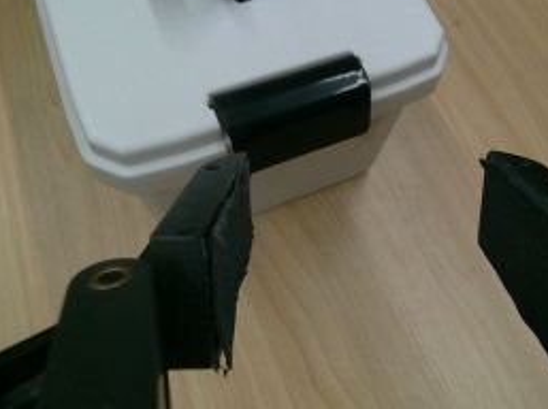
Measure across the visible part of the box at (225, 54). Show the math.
Real size ≈ 18.4 cm
Edge pixels: (50, 54), (446, 54)
Size in pixels = 446 − 50 = 396 px
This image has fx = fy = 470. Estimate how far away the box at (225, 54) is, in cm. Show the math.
Depth = focal length × real size / size in pixels = 470 × 18.4 / 396 = 21.8 cm
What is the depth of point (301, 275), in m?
0.307
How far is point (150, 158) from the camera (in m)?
0.191
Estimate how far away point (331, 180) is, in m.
0.326
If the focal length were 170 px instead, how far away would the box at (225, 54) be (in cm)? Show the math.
Depth = focal length × real size / size in pixels = 170 × 18.4 / 396 = 7.9 cm
